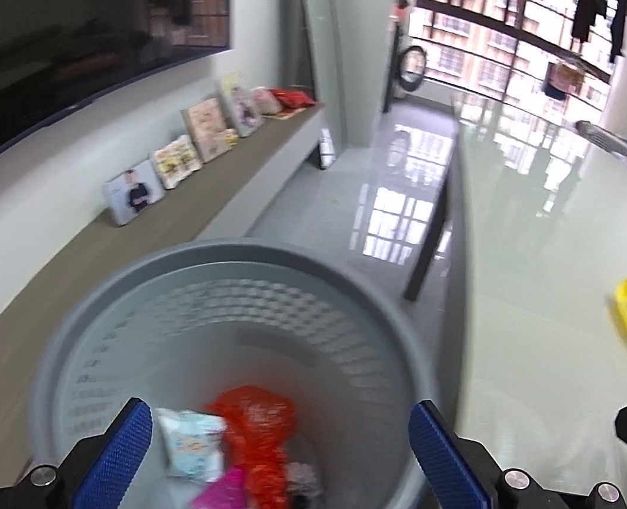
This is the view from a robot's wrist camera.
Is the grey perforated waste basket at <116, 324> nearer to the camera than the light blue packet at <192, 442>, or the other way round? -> The grey perforated waste basket.
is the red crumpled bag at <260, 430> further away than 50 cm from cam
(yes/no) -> No.
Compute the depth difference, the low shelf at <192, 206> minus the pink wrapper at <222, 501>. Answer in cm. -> The low shelf at <192, 206> sits 59.9 cm further back.
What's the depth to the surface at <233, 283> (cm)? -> Roughly 30.6 cm from the viewpoint.
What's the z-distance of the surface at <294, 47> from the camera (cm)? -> Roughly 174.8 cm from the viewpoint.
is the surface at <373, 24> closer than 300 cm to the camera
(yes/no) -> Yes.
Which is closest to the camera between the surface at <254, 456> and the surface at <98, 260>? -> The surface at <254, 456> is closest.
